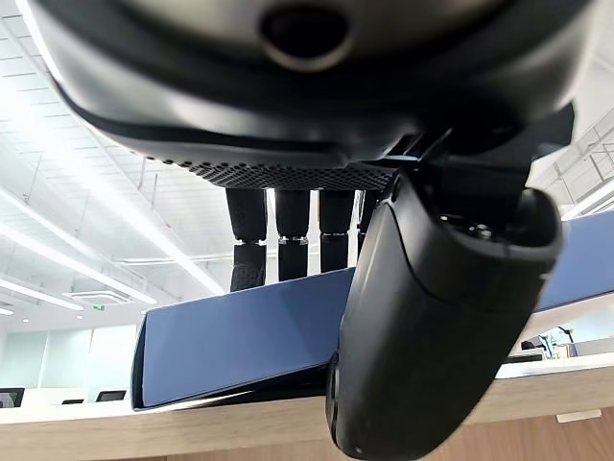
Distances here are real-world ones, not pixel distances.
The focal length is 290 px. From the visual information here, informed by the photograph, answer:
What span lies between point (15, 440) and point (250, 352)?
0.123 metres

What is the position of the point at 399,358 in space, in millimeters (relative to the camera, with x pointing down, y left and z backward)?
(25, -17, -61)

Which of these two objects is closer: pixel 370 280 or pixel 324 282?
pixel 370 280

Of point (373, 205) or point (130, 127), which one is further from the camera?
point (373, 205)

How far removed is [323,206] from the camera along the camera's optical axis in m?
0.138

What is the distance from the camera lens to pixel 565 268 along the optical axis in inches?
4.79

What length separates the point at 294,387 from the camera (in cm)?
10.6

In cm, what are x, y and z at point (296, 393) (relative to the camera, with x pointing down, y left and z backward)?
(5.6, 0.9, -10.6)

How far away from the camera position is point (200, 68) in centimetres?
4.4

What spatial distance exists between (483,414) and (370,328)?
11.8 cm

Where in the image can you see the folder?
[239,336]

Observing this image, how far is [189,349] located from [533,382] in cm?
15.4

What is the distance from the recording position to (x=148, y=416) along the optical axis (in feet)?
0.359

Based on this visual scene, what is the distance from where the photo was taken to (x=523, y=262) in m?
0.050

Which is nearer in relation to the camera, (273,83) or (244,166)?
(273,83)

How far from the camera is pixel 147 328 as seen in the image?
10.8cm

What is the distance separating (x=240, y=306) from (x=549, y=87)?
0.106 meters

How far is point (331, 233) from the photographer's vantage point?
15.4cm
